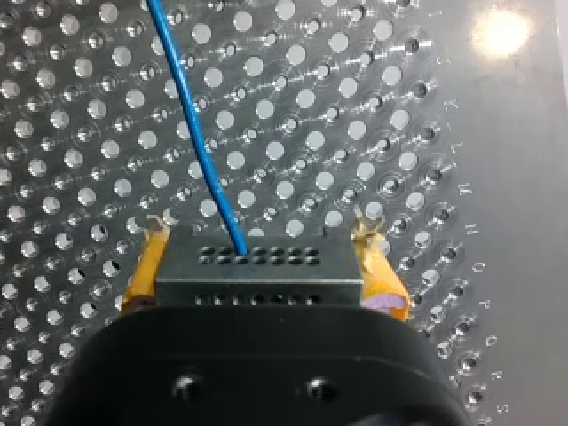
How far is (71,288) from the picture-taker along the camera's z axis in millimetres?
284

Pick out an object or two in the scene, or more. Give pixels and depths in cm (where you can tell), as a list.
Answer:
- blue cable (197, 144)
- counter (16, 339): 29.4 cm
- connector (283, 286)

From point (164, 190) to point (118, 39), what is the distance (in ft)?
0.247

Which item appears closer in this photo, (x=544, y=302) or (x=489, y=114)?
(x=489, y=114)

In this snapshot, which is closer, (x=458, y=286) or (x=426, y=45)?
(x=426, y=45)

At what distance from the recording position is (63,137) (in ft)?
0.868

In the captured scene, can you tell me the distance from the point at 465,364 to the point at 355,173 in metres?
0.117

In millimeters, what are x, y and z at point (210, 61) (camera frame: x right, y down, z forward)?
(-35, -72, 252)

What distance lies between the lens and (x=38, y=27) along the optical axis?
252 mm

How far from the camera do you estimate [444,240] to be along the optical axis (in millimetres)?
267

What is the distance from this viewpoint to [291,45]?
24.8cm

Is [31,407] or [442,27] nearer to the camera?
[442,27]

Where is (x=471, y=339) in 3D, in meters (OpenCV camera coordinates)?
(0.096, 0.065, 0.279)

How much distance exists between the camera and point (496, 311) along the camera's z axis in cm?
27.4

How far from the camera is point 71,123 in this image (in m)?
0.262

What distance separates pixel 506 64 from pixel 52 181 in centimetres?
22.7

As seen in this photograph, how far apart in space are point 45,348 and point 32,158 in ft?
0.354

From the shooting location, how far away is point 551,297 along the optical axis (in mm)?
271
